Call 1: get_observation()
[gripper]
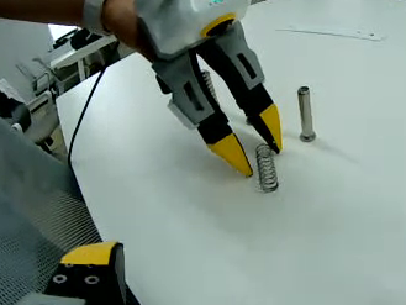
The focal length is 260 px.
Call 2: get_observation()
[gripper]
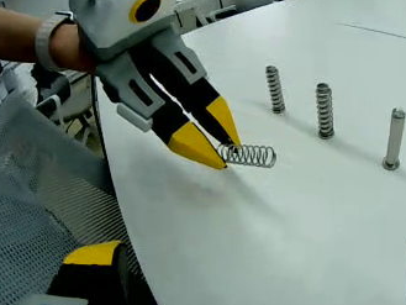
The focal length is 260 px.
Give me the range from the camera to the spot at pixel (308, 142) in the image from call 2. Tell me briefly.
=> Approximately 253 millimetres.
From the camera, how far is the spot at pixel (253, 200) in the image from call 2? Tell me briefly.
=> About 224 millimetres from the camera.
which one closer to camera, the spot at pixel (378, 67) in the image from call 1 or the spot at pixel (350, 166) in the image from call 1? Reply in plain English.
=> The spot at pixel (350, 166) in the image from call 1, it seems.
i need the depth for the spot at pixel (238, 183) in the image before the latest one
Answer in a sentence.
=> The spot at pixel (238, 183) in the image before the latest one sits about 247 millimetres away.
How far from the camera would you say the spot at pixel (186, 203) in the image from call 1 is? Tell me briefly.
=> Approximately 248 millimetres.
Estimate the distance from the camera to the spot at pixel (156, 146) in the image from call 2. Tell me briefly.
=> Maybe 341 millimetres.
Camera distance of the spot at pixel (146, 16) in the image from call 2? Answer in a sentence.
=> That's 175 millimetres.
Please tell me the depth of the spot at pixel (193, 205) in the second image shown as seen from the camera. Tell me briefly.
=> Looks like 243 millimetres.
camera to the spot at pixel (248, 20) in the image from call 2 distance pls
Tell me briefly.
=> Depth: 742 millimetres.
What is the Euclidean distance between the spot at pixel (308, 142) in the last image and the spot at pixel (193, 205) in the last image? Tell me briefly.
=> Somewhere around 133 millimetres.
